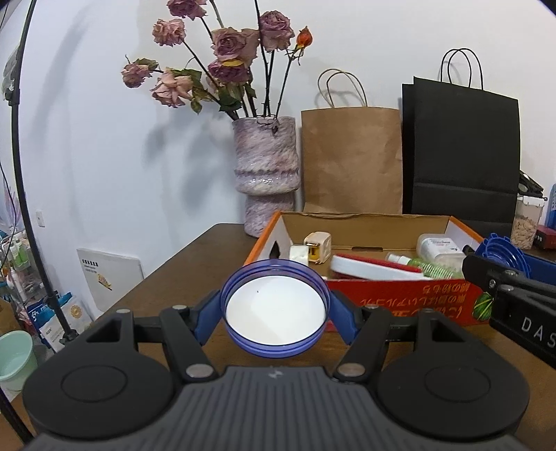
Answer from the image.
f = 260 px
Find the depth of pixel (182, 275). [cm] Just the number. 39.0
Distance of pixel (187, 183) from the lens, in cm? Just the number. 65.9
Range to pixel (468, 90), in cm? Just the number. 33.1
Measure how far pixel (343, 239) and pixel (200, 326) are from each other. [cm] Just the number. 38.4
